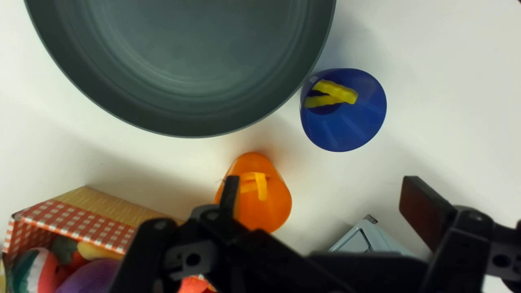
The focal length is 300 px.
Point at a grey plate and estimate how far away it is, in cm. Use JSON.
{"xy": [183, 65], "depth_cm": 29.9}
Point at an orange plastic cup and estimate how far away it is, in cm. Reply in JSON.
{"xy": [265, 212], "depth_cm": 33.2}
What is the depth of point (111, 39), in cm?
28.1
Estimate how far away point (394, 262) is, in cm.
9.3
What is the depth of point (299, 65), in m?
0.277
